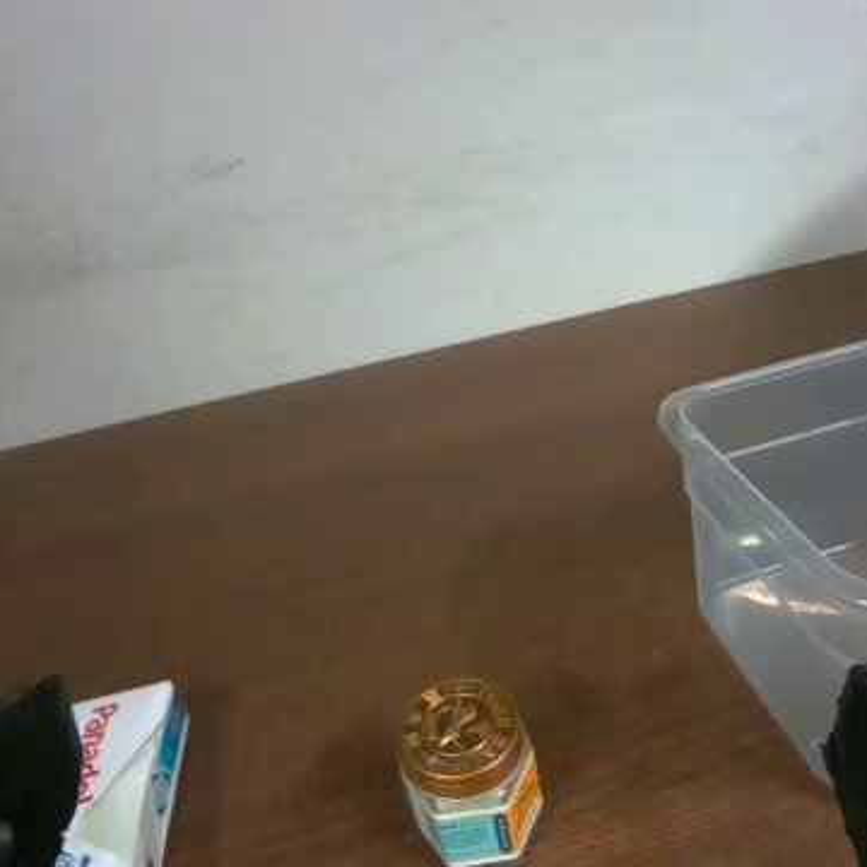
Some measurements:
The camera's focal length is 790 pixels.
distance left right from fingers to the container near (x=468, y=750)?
right 0.002 metres
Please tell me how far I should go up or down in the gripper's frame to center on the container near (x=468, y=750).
down 0.117 metres
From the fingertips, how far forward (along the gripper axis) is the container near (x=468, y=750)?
0.099 metres
